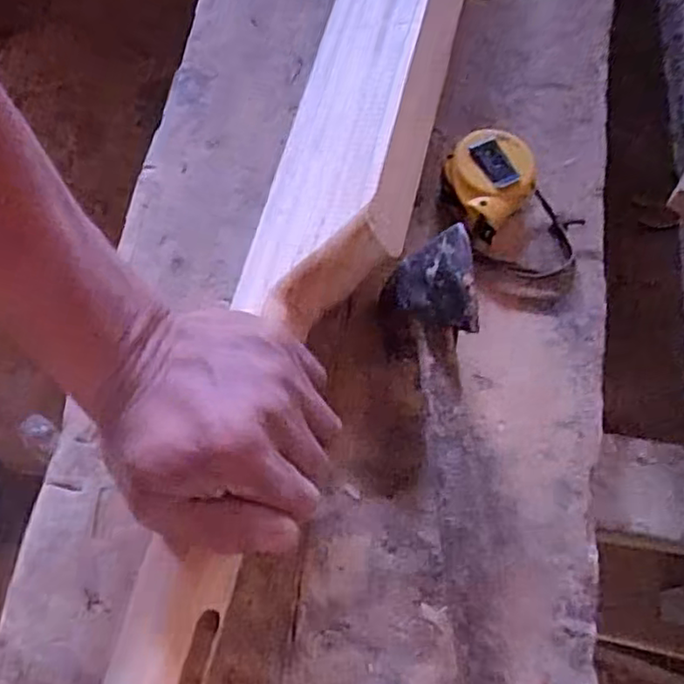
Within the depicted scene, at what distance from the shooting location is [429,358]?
354 mm

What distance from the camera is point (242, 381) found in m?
0.305

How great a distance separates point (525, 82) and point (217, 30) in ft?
0.763

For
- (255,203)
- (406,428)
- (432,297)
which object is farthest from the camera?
(255,203)

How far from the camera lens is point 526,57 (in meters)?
0.500

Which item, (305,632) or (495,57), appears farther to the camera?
(495,57)

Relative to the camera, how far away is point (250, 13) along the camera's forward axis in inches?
20.66

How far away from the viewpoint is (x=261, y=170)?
0.462 meters

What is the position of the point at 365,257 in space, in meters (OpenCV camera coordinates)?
(0.013, -0.045, 0.369)

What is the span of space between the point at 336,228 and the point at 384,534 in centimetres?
16.6

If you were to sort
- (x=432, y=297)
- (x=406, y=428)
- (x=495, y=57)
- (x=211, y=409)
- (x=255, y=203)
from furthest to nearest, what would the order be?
(x=495, y=57) → (x=255, y=203) → (x=406, y=428) → (x=432, y=297) → (x=211, y=409)

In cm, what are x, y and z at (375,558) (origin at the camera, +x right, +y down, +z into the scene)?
(1.8, 11.5, 36.7)

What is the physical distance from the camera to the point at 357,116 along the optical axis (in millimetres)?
412

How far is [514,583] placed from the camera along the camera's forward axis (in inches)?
13.95

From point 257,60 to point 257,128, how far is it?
6.6 cm

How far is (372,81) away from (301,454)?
9.67 inches

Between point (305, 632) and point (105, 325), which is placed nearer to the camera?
point (105, 325)

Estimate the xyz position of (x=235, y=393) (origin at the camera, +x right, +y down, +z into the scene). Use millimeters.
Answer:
(-46, 22, 301)

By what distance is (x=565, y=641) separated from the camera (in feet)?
1.148

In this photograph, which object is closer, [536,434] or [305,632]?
[305,632]

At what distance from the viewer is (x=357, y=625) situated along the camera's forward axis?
0.352m

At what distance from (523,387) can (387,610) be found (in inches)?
5.81

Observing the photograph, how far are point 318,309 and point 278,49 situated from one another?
0.240 metres
